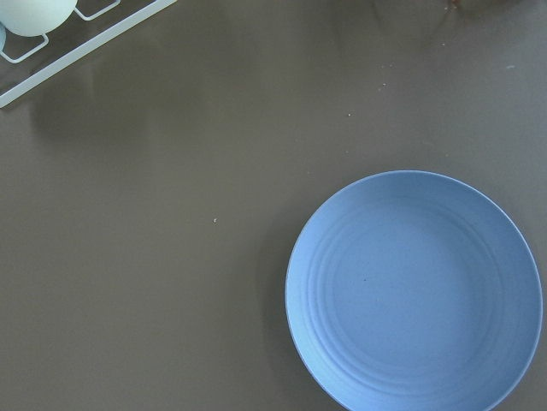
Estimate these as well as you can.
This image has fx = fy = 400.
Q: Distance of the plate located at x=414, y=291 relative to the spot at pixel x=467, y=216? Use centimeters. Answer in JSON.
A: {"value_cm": 8.7}
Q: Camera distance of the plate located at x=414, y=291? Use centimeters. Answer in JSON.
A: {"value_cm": 37.7}
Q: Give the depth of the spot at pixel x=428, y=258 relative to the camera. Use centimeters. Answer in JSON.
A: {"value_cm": 38.1}
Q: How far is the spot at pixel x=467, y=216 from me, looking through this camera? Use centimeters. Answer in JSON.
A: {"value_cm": 37.6}
